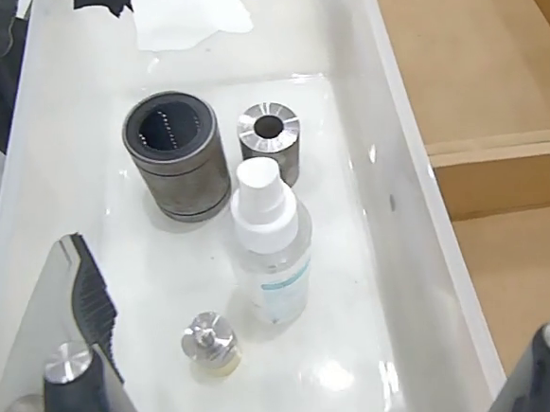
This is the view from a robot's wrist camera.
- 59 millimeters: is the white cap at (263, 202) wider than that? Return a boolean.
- False
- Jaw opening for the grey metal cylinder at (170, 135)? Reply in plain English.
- The grey metal cylinder at (170, 135) is roughly 46 millimeters across.
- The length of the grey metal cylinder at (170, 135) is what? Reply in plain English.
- The longest measurement of the grey metal cylinder at (170, 135) is around 80 millimeters.
